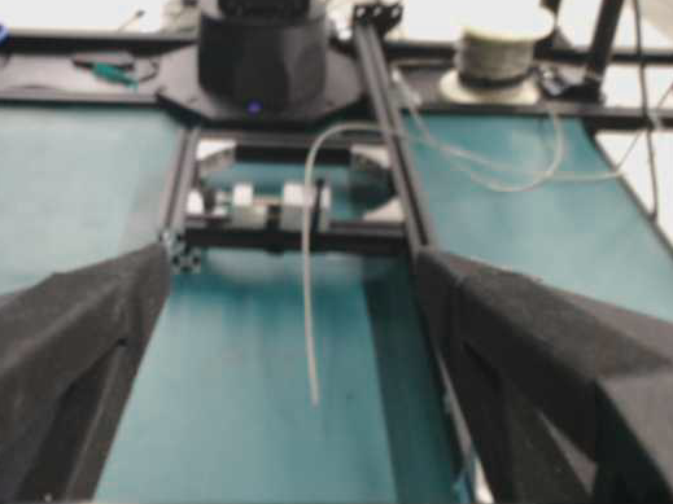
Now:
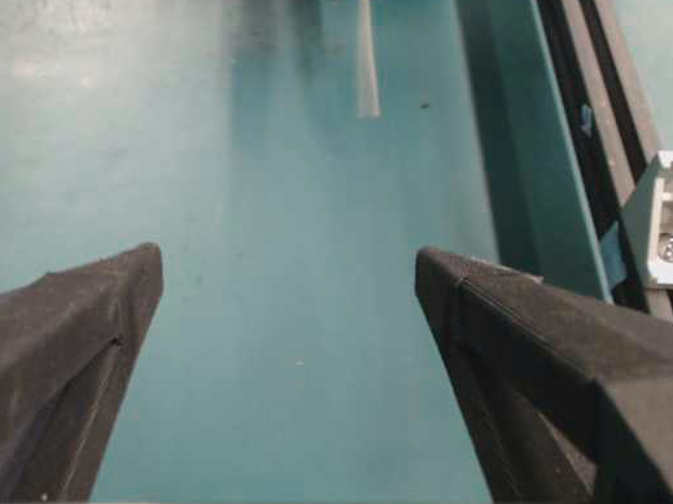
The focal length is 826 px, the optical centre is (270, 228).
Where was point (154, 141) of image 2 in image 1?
[167, 421]
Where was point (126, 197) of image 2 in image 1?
[148, 458]
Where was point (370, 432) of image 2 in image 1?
out of view
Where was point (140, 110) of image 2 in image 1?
[157, 400]
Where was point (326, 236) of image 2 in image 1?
[281, 485]
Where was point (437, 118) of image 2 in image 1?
[356, 406]
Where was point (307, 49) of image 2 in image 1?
[270, 359]
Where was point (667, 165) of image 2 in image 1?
hidden
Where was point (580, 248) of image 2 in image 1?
[450, 493]
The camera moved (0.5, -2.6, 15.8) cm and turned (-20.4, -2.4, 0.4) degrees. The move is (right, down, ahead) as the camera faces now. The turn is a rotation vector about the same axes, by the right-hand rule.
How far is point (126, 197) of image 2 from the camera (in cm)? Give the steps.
Same point in image 1: (148, 458)
Lens distortion: small
With the camera's turn undone = (148, 458) rotated by (20.4, 2.4, -0.4) degrees = (187, 158)
Disparity in x = 187 − 126 = 61 px
Pixels from centre = 187 − 270 = -83 px
Depth = (focal length × move right − pixels from centre × move ahead) / disparity = (826 × 0.5 − (-83) × 15.8) / 61 = (413 − (-1311.4)) / 61 = 1724.4 / 61 = 28.3 cm
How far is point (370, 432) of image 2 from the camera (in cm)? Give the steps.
Same point in image 1: out of view, so can't triangulate
Depth by eye ≈ 23.9 cm
